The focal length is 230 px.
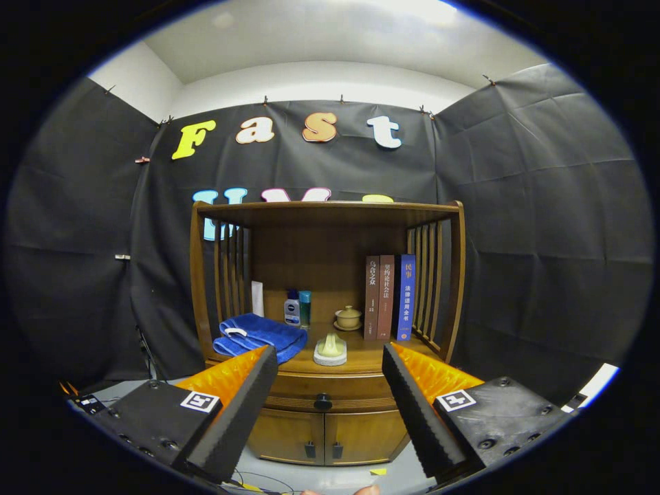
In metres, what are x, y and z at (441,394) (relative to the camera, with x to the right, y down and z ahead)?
(0.049, 0.072, 0.068)

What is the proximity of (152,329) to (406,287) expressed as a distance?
140.8 cm

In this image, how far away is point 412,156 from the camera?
3.812 ft

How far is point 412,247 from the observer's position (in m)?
0.705

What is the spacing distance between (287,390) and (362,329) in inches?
12.85

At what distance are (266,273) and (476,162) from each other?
1145 millimetres

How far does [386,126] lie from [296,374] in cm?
146.5

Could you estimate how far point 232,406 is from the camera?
61 millimetres

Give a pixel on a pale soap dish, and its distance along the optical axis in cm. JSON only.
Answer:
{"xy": [331, 350], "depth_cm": 42.4}

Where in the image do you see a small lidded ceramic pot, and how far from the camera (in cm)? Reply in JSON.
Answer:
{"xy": [348, 317], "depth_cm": 62.7}

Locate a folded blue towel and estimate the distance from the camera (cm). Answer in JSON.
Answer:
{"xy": [259, 335], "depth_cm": 45.0}

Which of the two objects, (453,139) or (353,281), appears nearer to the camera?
(353,281)

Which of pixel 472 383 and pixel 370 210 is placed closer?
pixel 472 383

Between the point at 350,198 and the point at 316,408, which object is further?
the point at 350,198

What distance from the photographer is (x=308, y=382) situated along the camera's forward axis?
1.219 ft

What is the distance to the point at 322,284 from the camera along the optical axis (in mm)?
725

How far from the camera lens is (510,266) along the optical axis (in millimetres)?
693

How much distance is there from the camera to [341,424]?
34.6cm

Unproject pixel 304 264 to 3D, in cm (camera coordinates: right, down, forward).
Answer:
(-8.4, 6.3, 73.0)

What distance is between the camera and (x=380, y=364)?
412mm

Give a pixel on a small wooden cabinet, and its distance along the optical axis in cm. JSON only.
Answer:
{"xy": [326, 412], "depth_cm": 35.2}

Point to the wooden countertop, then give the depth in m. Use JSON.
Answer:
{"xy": [368, 357], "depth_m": 0.451}
